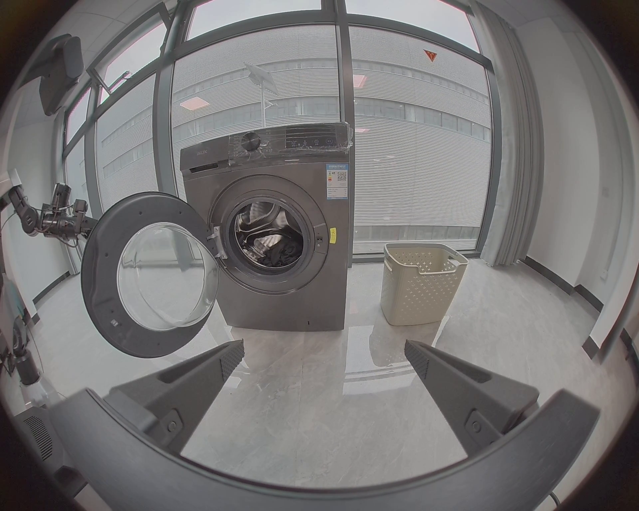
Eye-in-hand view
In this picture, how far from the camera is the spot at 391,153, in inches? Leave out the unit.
42.5
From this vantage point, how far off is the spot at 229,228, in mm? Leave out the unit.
576
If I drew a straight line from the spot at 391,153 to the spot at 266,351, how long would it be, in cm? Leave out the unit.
143.2
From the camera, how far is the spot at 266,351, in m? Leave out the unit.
0.685
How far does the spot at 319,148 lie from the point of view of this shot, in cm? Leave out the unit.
45.6
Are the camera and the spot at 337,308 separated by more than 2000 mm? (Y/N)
N.
